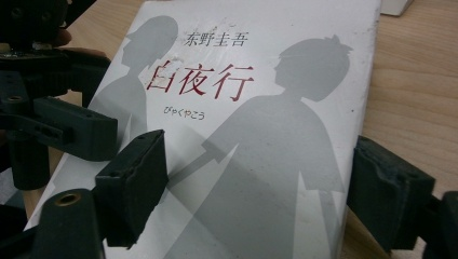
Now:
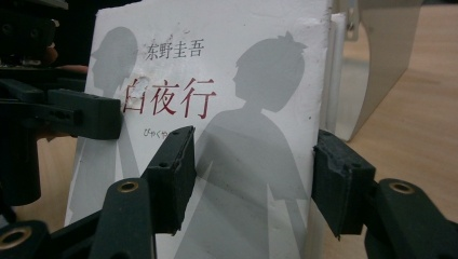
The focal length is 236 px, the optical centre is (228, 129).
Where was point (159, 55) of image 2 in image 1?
moved
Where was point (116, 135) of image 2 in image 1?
moved
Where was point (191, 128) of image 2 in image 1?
moved
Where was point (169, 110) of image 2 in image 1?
moved
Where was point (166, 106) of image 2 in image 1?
moved
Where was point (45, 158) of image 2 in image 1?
hidden
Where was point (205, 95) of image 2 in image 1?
moved
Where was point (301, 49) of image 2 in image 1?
moved
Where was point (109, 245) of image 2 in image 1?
on the gripper
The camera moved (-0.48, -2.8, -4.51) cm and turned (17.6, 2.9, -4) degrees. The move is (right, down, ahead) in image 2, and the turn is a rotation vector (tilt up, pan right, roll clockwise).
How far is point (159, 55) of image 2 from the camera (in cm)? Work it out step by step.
In image 1: it moved, so can't triangulate
Depth by eye ≈ 12.9 cm
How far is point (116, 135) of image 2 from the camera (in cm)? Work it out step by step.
In image 1: it moved, so can't triangulate
Depth by eye ≈ 13.4 cm
